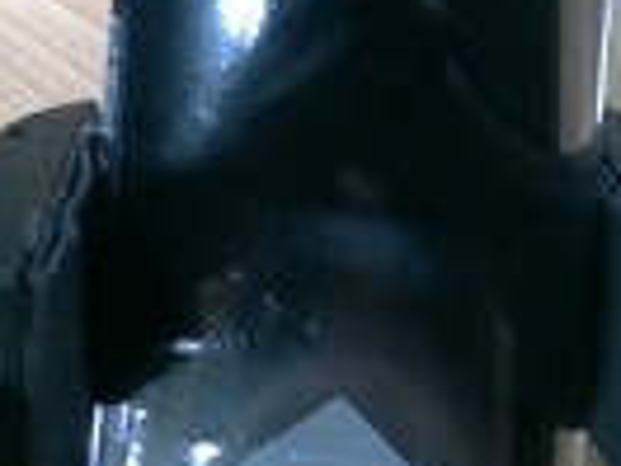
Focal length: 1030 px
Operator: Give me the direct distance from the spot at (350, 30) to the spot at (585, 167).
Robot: About 24 millimetres.
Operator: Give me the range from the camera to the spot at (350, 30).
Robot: About 79 millimetres.
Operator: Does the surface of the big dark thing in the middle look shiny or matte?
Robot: Shiny
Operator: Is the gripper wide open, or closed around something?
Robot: Closed around something
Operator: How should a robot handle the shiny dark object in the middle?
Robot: Hold it with a steady, gentle grip, since its smooth surface could slip.
